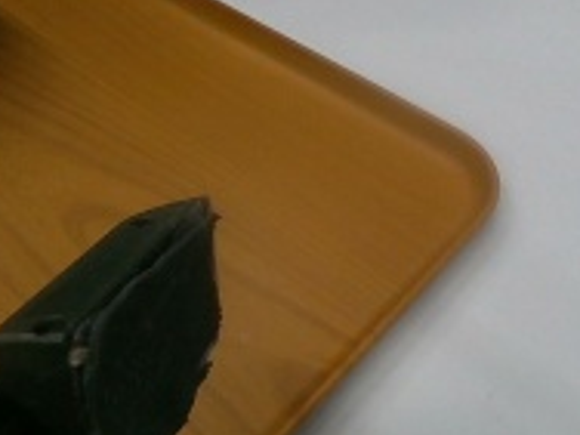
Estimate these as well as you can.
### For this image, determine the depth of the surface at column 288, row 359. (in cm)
21.1

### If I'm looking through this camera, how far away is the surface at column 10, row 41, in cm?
32.4

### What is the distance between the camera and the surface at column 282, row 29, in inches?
13.5

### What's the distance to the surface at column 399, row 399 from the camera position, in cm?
20.2

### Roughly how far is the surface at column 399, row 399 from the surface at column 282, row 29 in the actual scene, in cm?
20.8

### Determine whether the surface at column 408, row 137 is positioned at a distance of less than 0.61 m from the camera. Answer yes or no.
Yes

